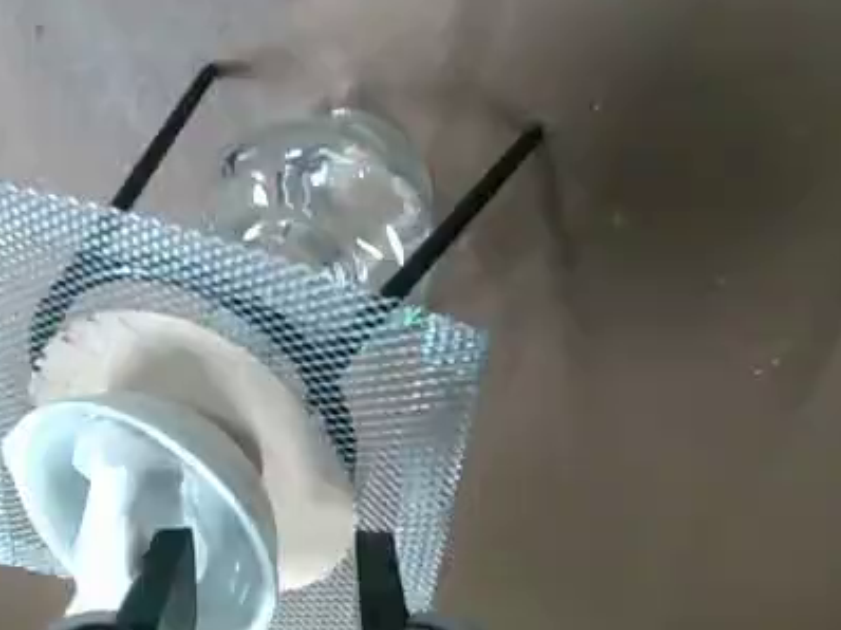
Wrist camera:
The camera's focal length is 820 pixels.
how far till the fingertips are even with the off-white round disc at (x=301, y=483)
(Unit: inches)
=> 0.3 in
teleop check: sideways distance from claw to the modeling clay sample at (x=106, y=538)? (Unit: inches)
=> 1.2 in left
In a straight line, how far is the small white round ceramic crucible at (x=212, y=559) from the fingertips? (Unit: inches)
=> 0.5 in
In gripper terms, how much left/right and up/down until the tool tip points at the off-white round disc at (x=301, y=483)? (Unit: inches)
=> 0.2 in right, 0.6 in up
